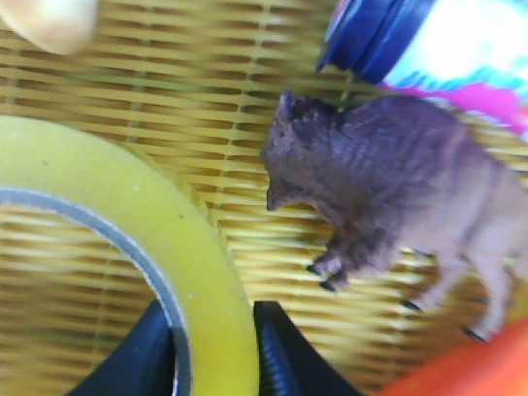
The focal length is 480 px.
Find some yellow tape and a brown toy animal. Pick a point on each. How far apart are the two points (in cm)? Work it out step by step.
Yellow tape: pixel (91, 181), depth ≈ 8.8 cm
Brown toy animal: pixel (392, 181), depth ≈ 13.9 cm
Difference across the image ≈ 7.4 cm
Depth difference = 13.9 − 8.8 = 5.1 cm
Total distance = √(difference across the image² + depth difference²) = √(7.4² + 5.1²) = 9.0 cm
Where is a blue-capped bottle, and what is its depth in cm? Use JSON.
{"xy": [432, 37], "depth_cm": 12.1}
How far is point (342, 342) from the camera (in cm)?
16.8
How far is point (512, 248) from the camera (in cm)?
15.3
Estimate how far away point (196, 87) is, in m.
0.16
